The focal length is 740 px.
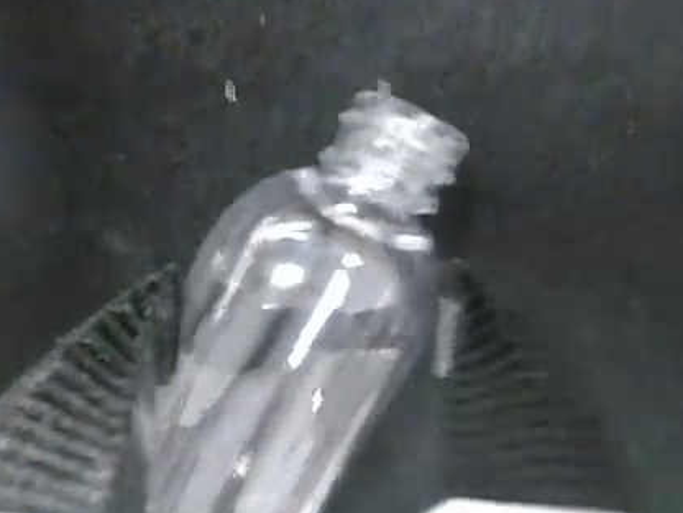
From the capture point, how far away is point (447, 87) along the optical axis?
13.5 cm

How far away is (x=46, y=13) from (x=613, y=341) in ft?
0.415

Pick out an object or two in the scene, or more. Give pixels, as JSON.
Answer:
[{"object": "uncapped bottle", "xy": [319, 222]}]

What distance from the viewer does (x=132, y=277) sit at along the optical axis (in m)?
0.158

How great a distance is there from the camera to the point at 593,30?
0.420 ft

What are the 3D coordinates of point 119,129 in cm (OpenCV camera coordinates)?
(-4.5, -2.6, 14.6)

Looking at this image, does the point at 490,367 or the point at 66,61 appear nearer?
the point at 490,367

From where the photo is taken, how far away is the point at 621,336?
0.147 metres

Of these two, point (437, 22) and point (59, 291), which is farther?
point (59, 291)

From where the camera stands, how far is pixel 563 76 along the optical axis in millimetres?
131

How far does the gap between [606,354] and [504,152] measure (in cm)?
4.4

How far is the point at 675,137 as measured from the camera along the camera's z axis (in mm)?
133

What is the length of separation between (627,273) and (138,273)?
0.318 feet

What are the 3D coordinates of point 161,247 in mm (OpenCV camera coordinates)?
(-38, -2, 155)

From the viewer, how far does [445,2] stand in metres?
0.129

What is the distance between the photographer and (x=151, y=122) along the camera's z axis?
0.145 m

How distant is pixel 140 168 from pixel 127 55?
2.3 cm

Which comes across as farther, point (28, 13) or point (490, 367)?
point (28, 13)
